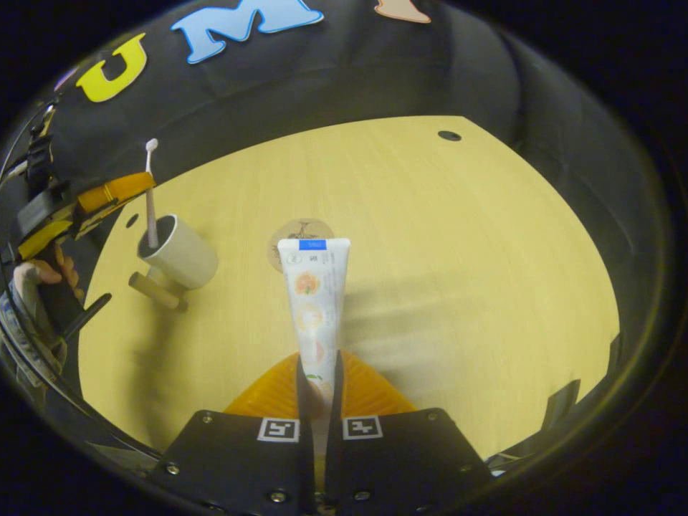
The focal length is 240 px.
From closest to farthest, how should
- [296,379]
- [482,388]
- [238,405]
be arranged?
[238,405], [296,379], [482,388]

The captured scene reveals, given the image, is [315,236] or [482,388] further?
[315,236]

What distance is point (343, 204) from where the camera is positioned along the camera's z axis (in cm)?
34.2

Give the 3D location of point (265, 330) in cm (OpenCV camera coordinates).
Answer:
(-9.2, 9.8, 24.9)

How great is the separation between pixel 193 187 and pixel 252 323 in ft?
1.510

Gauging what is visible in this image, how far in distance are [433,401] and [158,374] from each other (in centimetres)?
38.0

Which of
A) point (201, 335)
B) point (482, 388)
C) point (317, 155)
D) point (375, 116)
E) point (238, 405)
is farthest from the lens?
point (375, 116)

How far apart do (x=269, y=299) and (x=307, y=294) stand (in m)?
0.186

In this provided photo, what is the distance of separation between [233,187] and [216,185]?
0.227ft

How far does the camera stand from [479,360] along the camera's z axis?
7.68 inches

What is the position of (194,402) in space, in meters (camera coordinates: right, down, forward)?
(-0.191, 0.219, 0.196)

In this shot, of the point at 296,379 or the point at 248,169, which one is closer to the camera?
the point at 296,379

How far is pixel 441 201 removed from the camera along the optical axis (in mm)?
320

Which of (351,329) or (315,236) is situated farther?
(315,236)

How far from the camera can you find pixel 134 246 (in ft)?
1.262

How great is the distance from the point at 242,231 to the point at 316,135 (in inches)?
13.91

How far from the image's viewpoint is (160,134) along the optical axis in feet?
1.327

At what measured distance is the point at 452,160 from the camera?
1.230 ft

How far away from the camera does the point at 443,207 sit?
31.3 centimetres

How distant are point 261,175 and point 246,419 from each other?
0.476 metres

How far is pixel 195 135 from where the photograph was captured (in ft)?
1.522

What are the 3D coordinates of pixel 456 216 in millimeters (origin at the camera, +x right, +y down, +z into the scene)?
(165, -68, 300)

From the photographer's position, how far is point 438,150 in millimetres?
397
